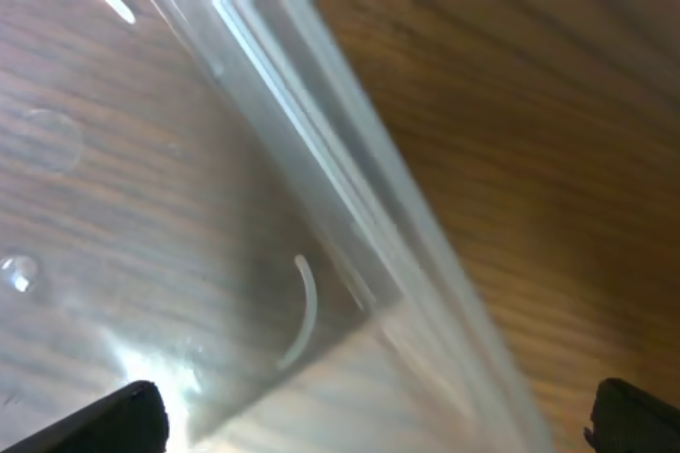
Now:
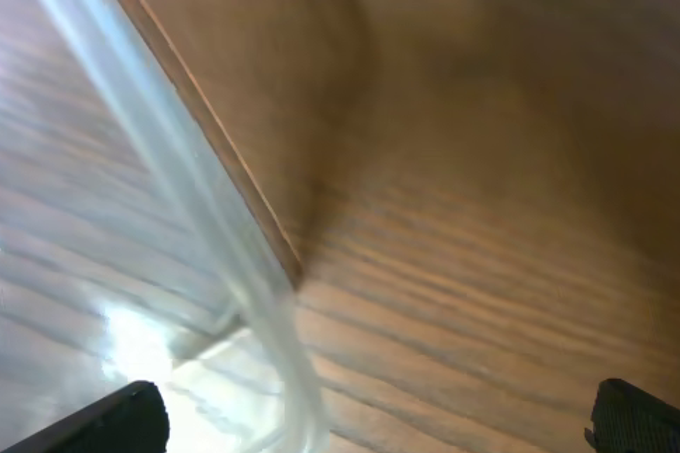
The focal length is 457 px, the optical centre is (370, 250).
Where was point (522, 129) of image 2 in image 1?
[569, 198]
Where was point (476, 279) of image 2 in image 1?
[525, 363]
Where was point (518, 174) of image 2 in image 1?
[567, 246]
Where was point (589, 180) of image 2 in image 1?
[643, 249]
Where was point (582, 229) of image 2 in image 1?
[638, 302]
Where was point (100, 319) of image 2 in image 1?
hidden
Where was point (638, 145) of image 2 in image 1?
out of view
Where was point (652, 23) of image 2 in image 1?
out of view
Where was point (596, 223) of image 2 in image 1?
[652, 295]
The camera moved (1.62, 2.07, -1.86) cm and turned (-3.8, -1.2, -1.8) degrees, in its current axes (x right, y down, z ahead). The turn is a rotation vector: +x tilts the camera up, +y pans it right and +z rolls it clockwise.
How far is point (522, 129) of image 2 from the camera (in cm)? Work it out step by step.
In image 1: (569, 198)
Lens distortion: small
Corrected for the turn = (569, 198) rotated by (3.8, 1.2, 1.8) degrees = (584, 173)
Parallax in x = 584 - 522 = 62 px
Pixels from centre = 584 - 370 = 214 px
Depth = (focal length * move right - pixels from centre * move ahead) / parallax = (457 * 1.62 - 214 * (-1.86)) / 62 = (740.34 - (-398.04)) / 62 = 1138.38 / 62 = 18.4 cm
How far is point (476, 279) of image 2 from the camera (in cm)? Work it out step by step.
In image 1: (525, 363)
Lens distortion: small
Corrected for the turn = (525, 363) rotated by (3.8, 1.2, 1.8) degrees = (530, 337)
Parallax in y = 337 - 279 = 58 px
Pixels from centre = 337 - 250 = 87 px
Depth = (focal length * move down - pixels from centre * move ahead) / parallax = (457 * 2.07 - 87 * (-1.86)) / 58 = (945.99 - (-161.82)) / 58 = 1107.81 / 58 = 19.1 cm
